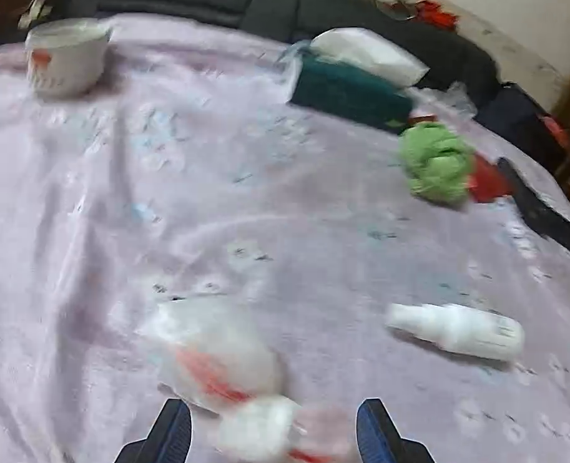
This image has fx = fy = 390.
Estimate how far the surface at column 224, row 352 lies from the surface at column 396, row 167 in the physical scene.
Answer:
Around 0.31m.
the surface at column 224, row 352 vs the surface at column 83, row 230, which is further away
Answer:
I think the surface at column 83, row 230.
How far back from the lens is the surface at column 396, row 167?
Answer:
The surface at column 396, row 167 sits about 0.39m away.
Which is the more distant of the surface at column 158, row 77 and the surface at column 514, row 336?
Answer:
Farther: the surface at column 158, row 77
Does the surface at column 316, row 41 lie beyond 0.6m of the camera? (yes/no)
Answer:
no
